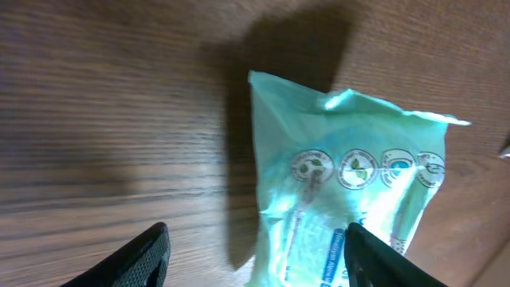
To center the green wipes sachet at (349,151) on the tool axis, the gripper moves 1.4 inches right and 1.1 inches up.
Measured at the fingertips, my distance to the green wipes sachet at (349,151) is 1.9 inches.
